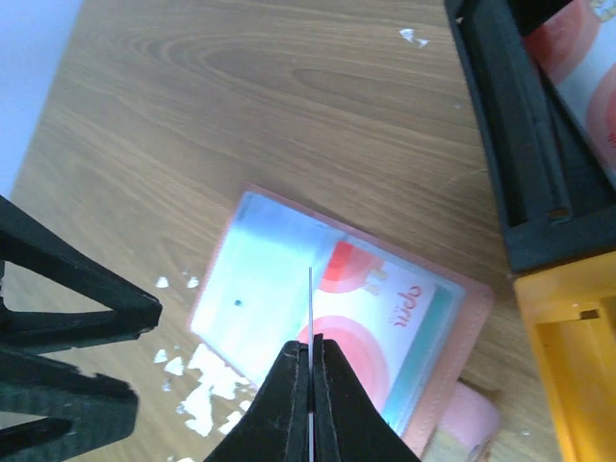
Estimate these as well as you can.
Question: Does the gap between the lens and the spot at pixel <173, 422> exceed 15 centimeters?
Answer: yes

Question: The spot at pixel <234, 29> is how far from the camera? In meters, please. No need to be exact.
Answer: 0.28 meters

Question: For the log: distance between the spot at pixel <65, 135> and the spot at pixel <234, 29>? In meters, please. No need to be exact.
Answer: 0.26 meters

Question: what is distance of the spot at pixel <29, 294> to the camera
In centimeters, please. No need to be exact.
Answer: 40 centimeters

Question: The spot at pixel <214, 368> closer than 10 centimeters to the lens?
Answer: no

